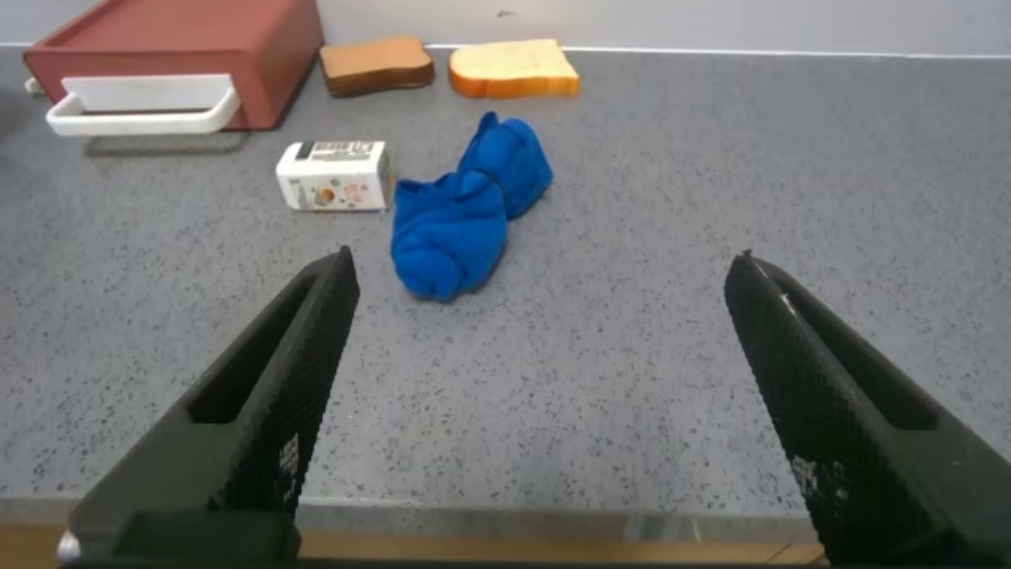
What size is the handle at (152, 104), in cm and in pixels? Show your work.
True size ≈ 15.5 cm
Edges: (54, 107), (240, 103)
Size in pixels = √((240 - 54)² + (107 - 103)²) = 186 px
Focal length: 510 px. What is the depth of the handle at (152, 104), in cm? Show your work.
Distance = focal length × true size / size in pixels = 510 × 15.5 / 186 = 42.5 cm
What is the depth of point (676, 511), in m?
0.25
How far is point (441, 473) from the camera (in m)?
0.26
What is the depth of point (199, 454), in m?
0.07
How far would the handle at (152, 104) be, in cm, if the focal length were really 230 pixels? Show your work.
Distance = focal length × true size / size in pixels = 230 × 15.5 / 186 = 19.2 cm
